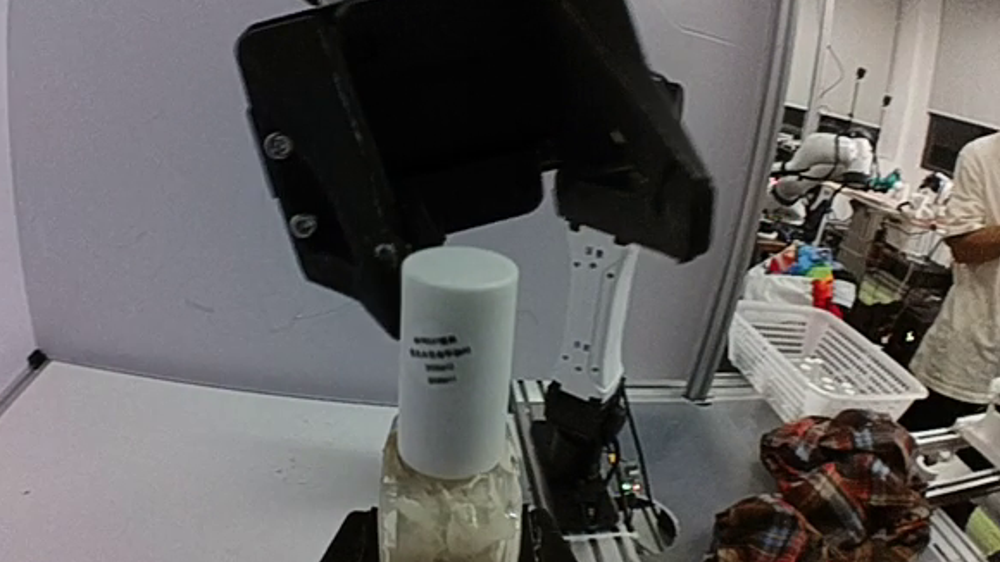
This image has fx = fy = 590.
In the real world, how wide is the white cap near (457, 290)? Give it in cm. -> Around 1.5 cm across.
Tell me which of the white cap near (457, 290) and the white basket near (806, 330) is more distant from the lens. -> The white basket lies farther out.
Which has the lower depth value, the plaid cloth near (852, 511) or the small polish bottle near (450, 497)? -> That's the small polish bottle.
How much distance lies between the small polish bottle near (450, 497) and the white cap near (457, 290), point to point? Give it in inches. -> Around 1.2 in.
